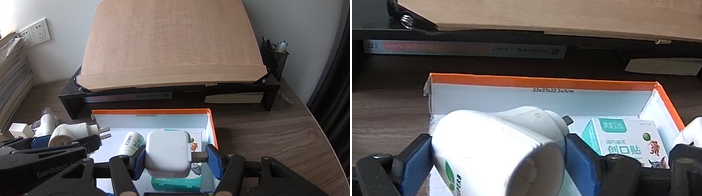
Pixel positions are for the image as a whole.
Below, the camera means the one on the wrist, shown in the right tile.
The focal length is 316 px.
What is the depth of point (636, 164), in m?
0.094
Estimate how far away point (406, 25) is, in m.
0.243
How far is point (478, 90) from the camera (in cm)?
26.9
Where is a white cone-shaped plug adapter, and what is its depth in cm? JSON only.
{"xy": [501, 165], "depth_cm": 10.5}
